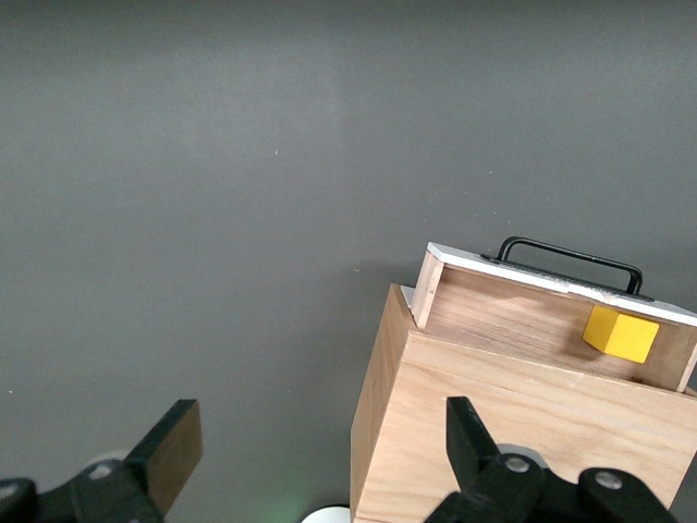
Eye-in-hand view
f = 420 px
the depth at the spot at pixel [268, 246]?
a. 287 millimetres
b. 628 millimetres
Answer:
b.
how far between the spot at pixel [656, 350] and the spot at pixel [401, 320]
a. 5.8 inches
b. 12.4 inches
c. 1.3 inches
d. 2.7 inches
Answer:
b.
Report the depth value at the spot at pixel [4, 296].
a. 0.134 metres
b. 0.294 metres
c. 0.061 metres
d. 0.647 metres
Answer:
d.
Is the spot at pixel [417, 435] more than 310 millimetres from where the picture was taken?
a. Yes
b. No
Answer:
a.
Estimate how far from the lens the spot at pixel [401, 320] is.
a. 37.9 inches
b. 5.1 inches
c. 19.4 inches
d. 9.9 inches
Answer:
c.
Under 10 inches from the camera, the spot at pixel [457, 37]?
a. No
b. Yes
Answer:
a.
